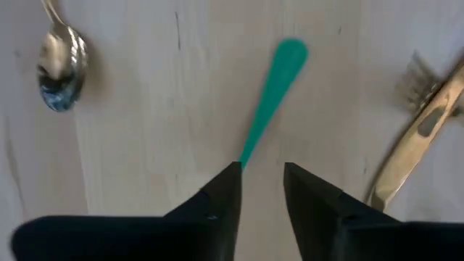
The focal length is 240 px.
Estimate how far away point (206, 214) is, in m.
0.06
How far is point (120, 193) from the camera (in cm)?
16.7
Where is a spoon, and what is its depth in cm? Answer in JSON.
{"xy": [61, 69], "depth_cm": 14.0}
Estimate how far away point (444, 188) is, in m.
0.17
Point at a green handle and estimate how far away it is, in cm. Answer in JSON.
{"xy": [246, 148], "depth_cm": 16.0}
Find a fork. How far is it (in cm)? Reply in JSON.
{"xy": [428, 124], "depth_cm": 15.7}
